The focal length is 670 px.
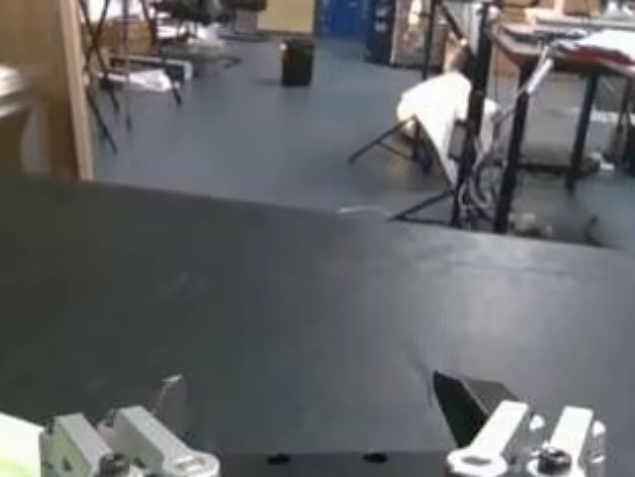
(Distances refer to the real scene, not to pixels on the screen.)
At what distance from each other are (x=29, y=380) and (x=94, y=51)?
13.951 feet

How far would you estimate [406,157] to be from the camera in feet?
12.001

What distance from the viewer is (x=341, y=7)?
23.113 ft

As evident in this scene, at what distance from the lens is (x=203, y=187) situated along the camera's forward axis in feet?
9.966

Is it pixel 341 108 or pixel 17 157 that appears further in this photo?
pixel 341 108

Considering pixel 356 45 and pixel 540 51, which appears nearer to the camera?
pixel 540 51

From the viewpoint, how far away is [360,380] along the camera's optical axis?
0.397 metres

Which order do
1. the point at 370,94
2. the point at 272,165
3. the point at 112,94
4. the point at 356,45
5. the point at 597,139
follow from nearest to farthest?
1. the point at 272,165
2. the point at 597,139
3. the point at 112,94
4. the point at 370,94
5. the point at 356,45

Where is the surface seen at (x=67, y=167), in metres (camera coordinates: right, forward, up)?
(-0.479, 1.252, 0.136)

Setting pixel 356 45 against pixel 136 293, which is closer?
pixel 136 293

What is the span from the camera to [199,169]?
3281mm

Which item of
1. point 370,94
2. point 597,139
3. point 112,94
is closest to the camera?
point 597,139

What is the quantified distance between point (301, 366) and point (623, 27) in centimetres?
291.1

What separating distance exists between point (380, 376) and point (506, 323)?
0.116 metres

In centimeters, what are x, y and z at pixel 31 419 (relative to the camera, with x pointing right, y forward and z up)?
(-15.2, 34.6, -9.6)

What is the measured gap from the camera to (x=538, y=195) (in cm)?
316.3

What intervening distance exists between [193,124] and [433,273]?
3.673m

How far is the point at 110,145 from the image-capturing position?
3.534 metres

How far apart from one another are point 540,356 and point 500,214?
191.7cm

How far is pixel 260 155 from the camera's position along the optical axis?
3555mm

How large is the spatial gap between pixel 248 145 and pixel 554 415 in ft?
11.203

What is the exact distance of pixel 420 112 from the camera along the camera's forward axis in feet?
10.342

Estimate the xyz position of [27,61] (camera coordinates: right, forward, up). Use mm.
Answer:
(-679, 1517, 413)
